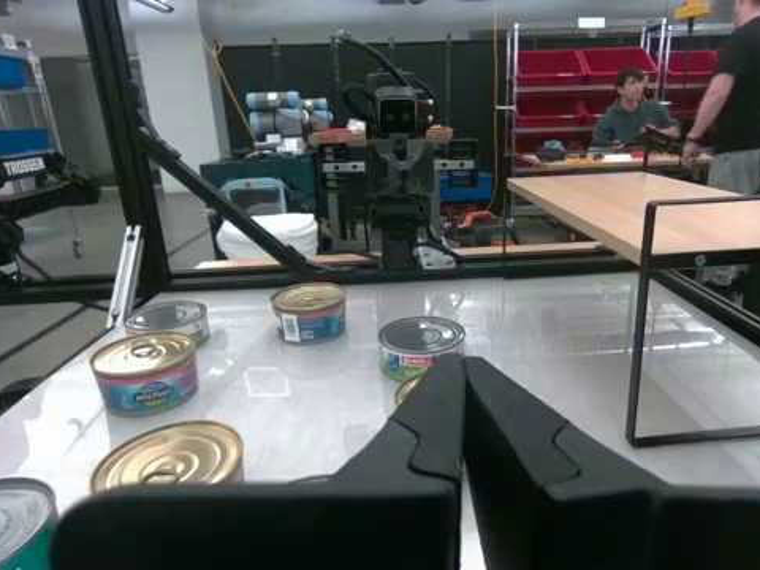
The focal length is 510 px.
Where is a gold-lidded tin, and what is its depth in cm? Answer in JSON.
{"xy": [187, 452], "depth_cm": 33.0}
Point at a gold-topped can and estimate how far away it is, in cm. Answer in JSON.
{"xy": [146, 364], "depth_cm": 44.0}
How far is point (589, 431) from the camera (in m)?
0.401
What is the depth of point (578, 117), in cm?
434.7
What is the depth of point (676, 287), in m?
0.695
